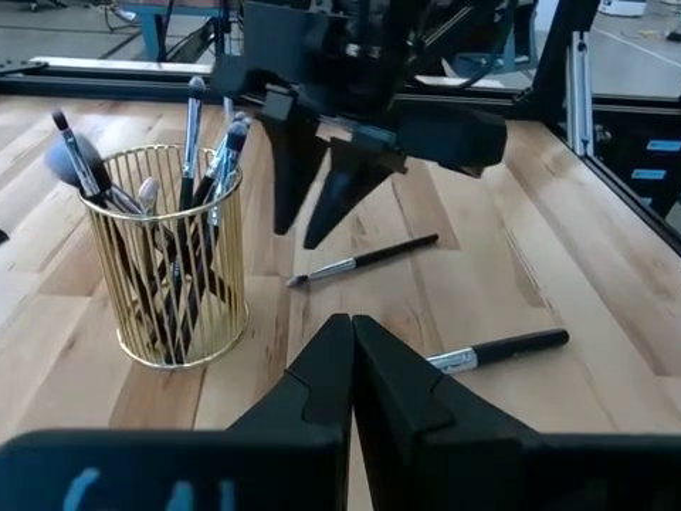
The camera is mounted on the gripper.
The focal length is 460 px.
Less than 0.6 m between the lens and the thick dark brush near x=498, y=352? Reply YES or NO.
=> YES.
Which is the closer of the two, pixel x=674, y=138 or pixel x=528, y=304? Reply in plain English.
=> Pixel x=528, y=304, I think.
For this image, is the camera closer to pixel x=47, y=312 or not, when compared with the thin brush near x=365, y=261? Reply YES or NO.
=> YES.
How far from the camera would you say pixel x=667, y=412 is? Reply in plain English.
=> I'd estimate 0.258 m.
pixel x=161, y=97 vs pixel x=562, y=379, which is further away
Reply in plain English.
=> That would be pixel x=161, y=97.
